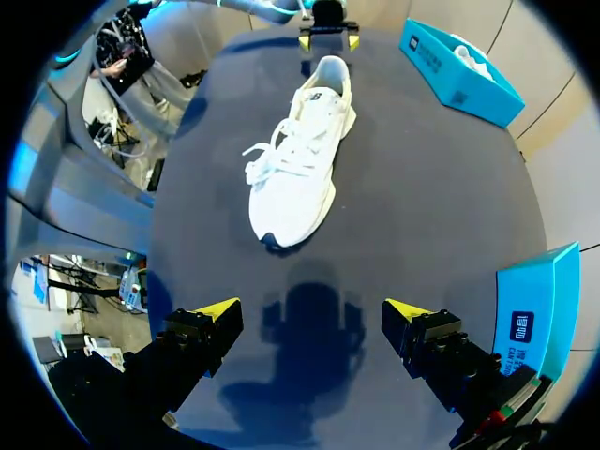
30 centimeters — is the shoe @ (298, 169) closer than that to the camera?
Yes

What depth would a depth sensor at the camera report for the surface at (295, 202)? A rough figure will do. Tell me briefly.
About 23 centimeters from the camera.

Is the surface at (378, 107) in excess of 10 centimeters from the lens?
Yes

